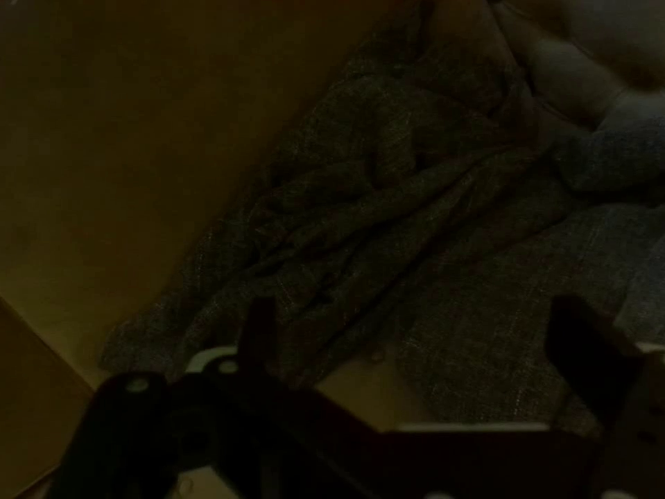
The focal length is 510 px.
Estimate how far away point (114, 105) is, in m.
0.628
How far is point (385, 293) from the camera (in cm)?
69.0
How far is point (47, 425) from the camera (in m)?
0.745
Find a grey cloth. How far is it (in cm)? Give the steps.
Pixel: (413, 229)
Endpoints: (412, 387), (462, 49)
Span in the image = sqrt((462 - 412)**2 + (387 - 49)**2) = 342 px
Real span ~ 44.5 cm
Distance = focal length * real span / span in the image = 510 * 44.5 / 342 = 66.4 cm
